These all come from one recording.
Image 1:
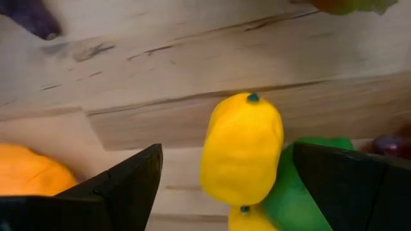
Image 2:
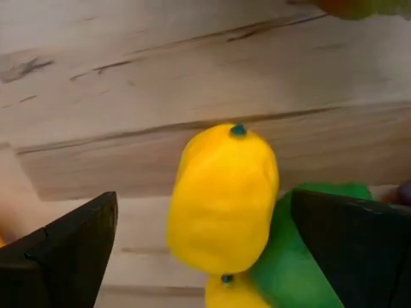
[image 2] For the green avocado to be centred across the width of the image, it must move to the left.
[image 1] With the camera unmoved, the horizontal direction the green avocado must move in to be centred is left.
